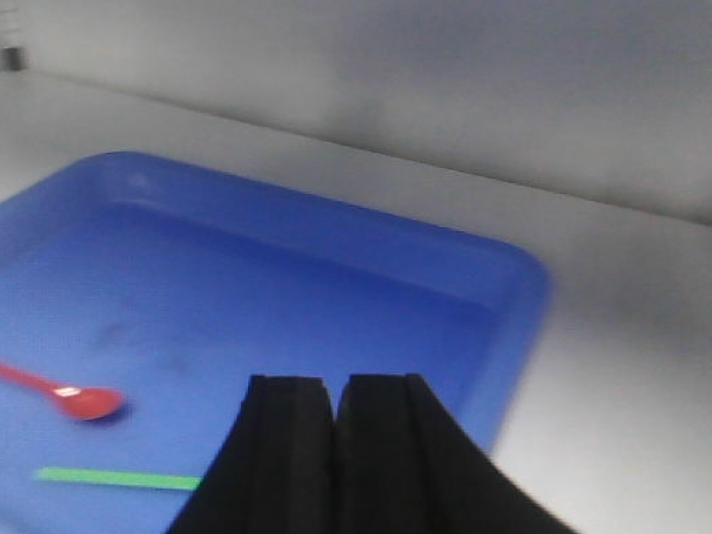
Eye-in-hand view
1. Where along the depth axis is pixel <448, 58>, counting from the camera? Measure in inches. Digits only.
19.3
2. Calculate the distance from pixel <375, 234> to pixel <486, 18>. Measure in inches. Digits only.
7.1
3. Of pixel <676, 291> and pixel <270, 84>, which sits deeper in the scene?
pixel <270, 84>
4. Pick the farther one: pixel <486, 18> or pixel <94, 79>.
pixel <94, 79>
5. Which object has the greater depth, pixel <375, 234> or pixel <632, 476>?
pixel <375, 234>
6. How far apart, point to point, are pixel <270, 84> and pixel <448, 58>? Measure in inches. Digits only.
6.4
